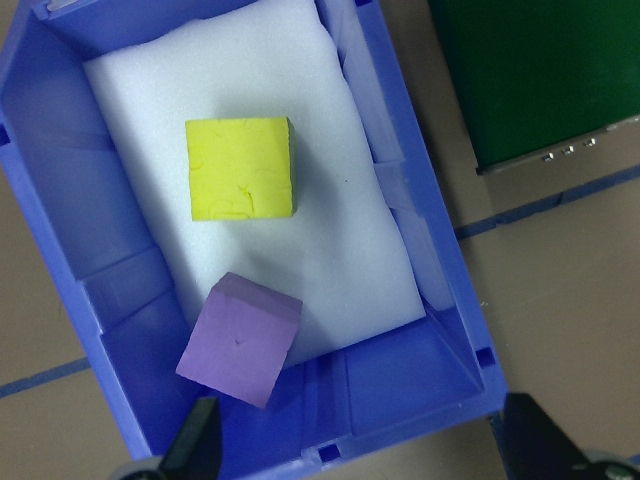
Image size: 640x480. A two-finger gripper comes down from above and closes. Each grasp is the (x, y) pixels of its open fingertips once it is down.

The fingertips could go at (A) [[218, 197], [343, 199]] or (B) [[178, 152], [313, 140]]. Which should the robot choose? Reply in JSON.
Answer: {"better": "B", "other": "finger_hits_object"}

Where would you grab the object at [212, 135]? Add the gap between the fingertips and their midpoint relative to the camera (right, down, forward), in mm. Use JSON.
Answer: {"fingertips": [[184, 172], [310, 170]], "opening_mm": 83, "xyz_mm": [-50, -45, 304]}

